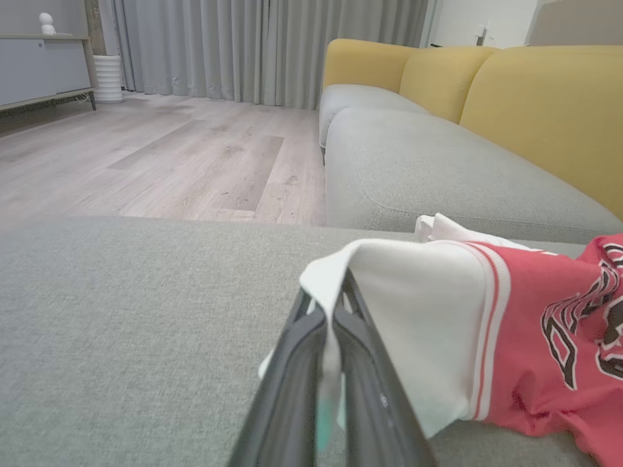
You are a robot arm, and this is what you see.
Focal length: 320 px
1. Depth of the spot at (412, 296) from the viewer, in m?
Roughly 0.120 m
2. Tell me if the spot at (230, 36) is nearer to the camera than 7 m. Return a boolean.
True
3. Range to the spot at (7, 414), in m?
Roughly 0.155 m
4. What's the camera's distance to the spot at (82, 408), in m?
Roughly 0.161 m
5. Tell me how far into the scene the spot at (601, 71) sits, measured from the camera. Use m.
Roughly 0.740 m
